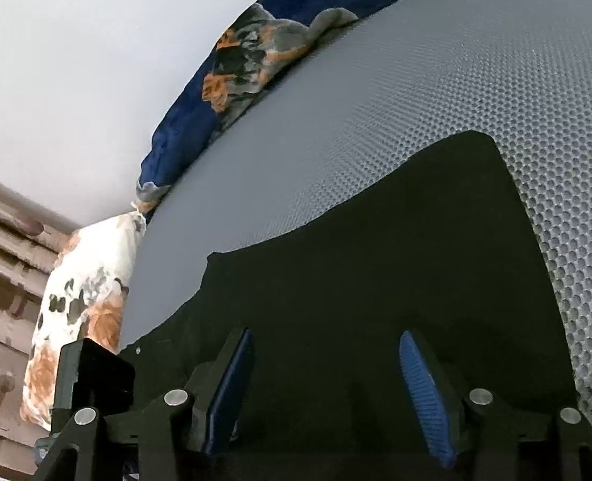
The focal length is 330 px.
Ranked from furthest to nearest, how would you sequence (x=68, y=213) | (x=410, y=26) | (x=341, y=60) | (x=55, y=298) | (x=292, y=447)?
(x=68, y=213) → (x=55, y=298) → (x=341, y=60) → (x=410, y=26) → (x=292, y=447)

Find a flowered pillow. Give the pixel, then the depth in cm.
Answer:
[79,314], 65.1 cm

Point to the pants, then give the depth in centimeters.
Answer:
(380, 293), 18.9 centimeters

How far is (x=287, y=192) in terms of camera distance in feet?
1.05

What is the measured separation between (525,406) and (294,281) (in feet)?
0.60

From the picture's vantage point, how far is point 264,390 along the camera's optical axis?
0.22 meters

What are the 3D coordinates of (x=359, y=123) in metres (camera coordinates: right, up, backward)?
(0.057, 0.108, -0.282)

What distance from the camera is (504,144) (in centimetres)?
16.4

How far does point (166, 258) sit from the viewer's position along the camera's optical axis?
530 millimetres

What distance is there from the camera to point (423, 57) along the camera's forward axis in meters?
0.25

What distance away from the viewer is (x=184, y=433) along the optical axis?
70 millimetres

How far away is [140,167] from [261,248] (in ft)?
1.85

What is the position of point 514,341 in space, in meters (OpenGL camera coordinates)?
(0.099, -0.046, -0.120)

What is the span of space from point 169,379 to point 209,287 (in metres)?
0.12

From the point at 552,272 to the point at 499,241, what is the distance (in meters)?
0.03

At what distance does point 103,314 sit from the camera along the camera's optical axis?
63.5 centimetres

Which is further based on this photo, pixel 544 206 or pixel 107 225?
pixel 107 225

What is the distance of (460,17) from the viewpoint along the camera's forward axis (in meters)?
0.24

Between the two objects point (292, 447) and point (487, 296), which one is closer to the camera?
point (487, 296)

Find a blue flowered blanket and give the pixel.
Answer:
[327, 13]
